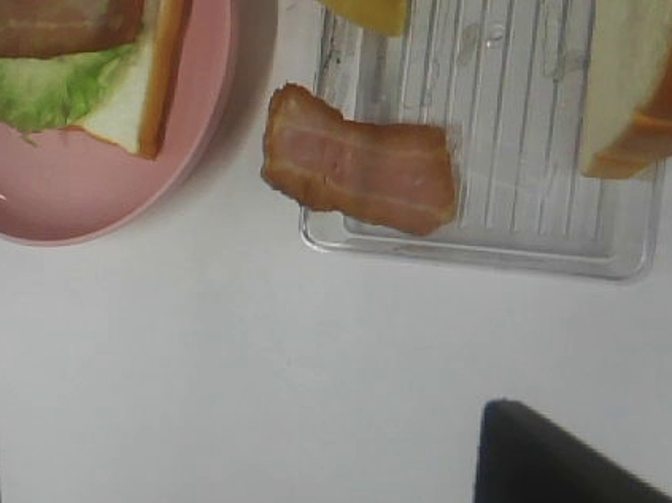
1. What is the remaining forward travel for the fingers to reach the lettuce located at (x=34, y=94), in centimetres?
31.6 centimetres
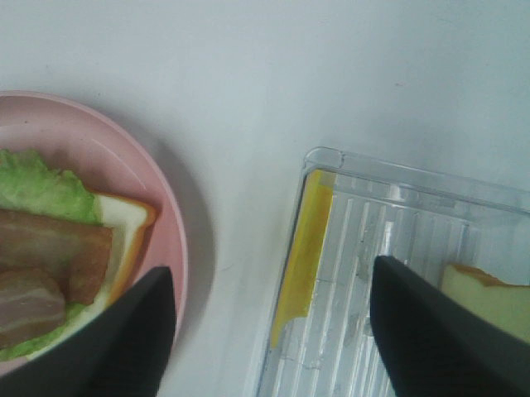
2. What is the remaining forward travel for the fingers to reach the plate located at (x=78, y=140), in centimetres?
15.3 centimetres
